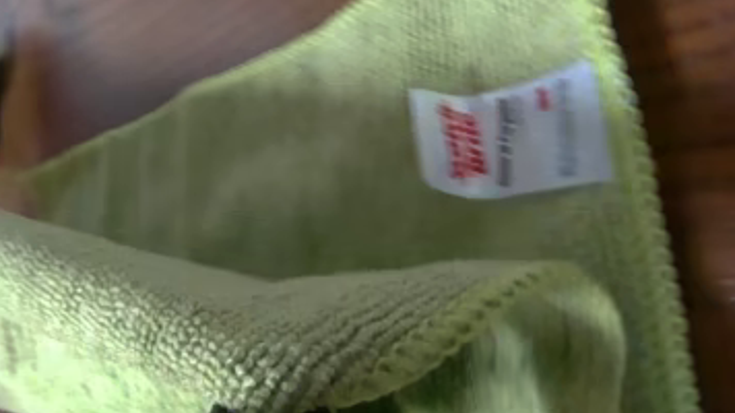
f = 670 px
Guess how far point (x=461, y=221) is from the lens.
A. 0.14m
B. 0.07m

A.

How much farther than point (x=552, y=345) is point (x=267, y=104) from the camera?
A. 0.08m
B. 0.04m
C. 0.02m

A.

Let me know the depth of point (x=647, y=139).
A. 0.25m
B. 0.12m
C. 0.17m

B.

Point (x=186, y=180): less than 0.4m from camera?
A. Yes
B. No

A.

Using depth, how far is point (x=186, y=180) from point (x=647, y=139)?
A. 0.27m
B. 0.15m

B.

